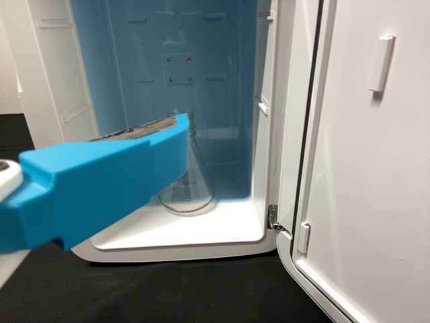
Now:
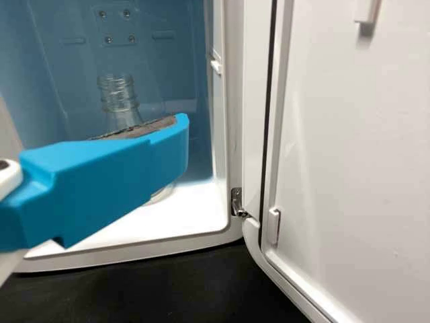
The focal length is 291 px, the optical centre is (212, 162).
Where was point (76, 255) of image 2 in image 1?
[138, 251]
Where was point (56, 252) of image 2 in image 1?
[124, 246]
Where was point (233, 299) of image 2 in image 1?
[266, 299]
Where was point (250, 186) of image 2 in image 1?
[285, 204]
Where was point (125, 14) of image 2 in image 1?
[188, 60]
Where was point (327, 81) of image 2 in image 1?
[350, 128]
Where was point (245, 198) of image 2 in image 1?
[280, 214]
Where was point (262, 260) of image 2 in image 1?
[292, 267]
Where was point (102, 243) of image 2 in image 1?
[158, 243]
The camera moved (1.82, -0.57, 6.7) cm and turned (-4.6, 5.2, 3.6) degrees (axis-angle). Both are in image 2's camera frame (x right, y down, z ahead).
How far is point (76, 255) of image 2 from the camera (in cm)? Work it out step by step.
In image 1: (138, 251)
Lens distortion: small
With the camera's turn undone = (138, 251) rotated by (4.6, -5.2, -3.6) degrees = (116, 233)
Disparity in x = 116 - 76 = 40 px
Pixels from centre = 116 - 212 = -96 px
Depth = (focal length · move right - pixels from centre · move ahead) / disparity = (291 · 1.82 - (-96) · 6.7) / 40 = (529.62 - (-643.2)) / 40 = 1172.82 / 40 = 29.3 cm
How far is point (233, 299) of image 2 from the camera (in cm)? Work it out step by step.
In image 1: (266, 299)
Lens distortion: small
With the camera's turn undone = (266, 299) rotated by (4.6, -5.2, -3.6) degrees = (245, 267)
Disparity in y = 267 - 299 = -32 px
Pixels from centre = 267 - 162 = 105 px
Depth = (focal length · move down - pixels from centre · move ahead) / disparity = (291 · (-0.57) - 105 · 6.7) / (-32) = (-165.87 - 703.5) / (-32) = -869.37 / (-32) = 27.2 cm
